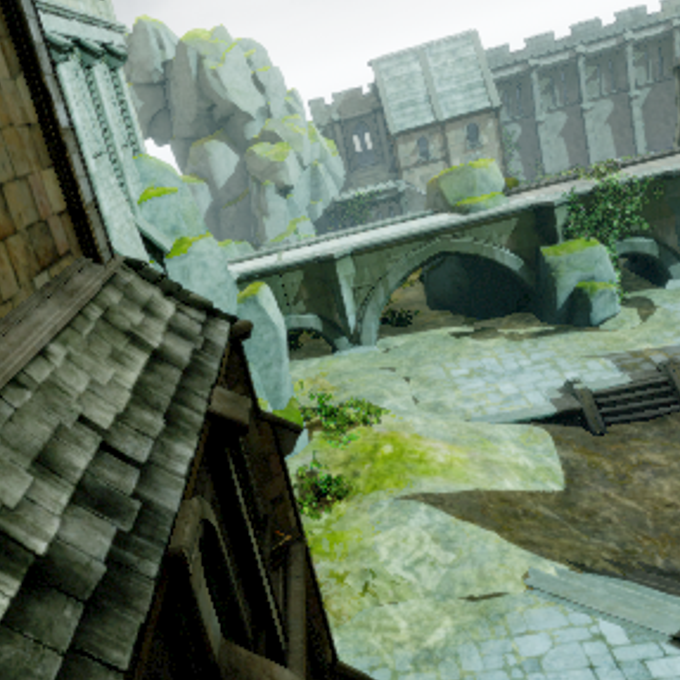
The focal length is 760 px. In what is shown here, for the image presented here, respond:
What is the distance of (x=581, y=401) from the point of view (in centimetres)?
2743

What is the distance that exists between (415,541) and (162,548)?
15832 millimetres

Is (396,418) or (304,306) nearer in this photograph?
(396,418)

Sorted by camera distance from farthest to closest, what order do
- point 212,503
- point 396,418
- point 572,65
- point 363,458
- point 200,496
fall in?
point 572,65
point 396,418
point 363,458
point 212,503
point 200,496

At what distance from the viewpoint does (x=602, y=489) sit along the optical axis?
23702 millimetres

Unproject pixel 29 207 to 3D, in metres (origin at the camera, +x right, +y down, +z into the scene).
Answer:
(-3.25, -1.39, 7.51)

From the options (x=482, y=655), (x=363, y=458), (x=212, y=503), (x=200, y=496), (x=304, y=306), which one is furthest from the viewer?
(x=304, y=306)

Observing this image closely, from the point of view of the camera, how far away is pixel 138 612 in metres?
4.56

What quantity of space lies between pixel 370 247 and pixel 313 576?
79.5 ft

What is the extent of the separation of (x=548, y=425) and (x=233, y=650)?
22.2m

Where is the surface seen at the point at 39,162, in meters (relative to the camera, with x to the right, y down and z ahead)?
(-3.36, -1.99, 8.06)

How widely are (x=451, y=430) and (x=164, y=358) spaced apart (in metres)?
19.3

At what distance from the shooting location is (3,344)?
19.9 ft

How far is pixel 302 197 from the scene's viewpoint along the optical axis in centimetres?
6461

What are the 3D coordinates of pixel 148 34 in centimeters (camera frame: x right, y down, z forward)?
(-1689, -2651, 6478)

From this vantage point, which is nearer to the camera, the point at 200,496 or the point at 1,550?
the point at 1,550

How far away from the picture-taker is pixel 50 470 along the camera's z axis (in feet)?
17.0

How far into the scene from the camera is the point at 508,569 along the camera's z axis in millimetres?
19185

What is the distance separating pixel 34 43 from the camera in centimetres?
820

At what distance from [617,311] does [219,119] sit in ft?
134

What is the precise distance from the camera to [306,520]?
21.7m

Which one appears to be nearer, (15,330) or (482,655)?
(15,330)

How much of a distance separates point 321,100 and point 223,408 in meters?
64.0
